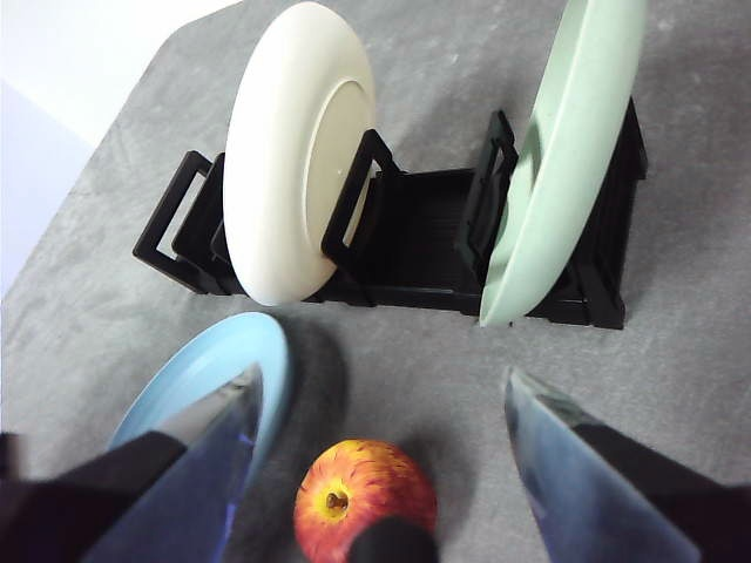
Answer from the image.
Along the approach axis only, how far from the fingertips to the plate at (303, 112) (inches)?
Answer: Around 7.8 in to go.
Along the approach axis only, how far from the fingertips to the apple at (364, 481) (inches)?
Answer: Around 4.3 in to go.
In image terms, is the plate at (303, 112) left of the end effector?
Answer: Yes
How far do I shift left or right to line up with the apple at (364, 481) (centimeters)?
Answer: Around 1.1 cm left.
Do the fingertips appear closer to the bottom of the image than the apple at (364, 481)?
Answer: No.
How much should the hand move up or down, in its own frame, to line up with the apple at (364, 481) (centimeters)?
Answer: It's 12.0 cm down in the gripper's frame.
